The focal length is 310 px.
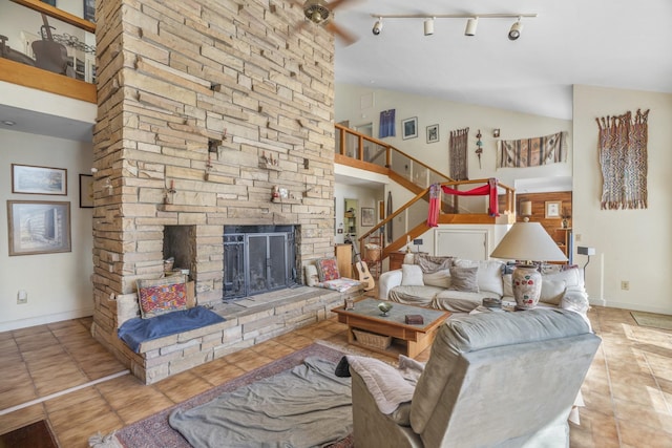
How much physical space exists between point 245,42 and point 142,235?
2.80 meters

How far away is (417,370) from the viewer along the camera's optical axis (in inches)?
86.0

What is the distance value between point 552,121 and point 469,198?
100 inches

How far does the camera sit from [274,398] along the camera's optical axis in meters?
2.37

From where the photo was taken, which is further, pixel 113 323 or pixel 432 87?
pixel 432 87

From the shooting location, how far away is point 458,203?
6695 mm

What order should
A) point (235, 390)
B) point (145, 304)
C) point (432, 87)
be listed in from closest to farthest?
point (235, 390), point (145, 304), point (432, 87)

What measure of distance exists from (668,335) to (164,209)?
6.02 meters

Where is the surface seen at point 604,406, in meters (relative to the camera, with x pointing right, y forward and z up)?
(2.00, 2.33, -1.37)

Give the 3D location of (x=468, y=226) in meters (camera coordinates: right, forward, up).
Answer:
(2.63, 6.19, -0.04)

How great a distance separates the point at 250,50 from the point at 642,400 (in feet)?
17.7

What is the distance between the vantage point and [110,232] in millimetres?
3297

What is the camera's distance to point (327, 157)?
5430 mm

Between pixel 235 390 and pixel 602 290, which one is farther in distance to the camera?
pixel 602 290

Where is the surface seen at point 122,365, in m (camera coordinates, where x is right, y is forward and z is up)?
(-2.04, 2.98, -1.35)

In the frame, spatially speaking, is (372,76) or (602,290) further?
(372,76)

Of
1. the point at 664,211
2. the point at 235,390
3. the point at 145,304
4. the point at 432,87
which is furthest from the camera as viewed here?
the point at 432,87

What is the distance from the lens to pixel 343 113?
10195 mm

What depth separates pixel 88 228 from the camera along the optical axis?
439cm

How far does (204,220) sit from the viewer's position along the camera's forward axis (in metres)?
3.68

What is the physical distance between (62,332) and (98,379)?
1.60m

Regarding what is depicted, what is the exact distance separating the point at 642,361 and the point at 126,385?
15.7 ft

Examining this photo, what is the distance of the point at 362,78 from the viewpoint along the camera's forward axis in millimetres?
8258
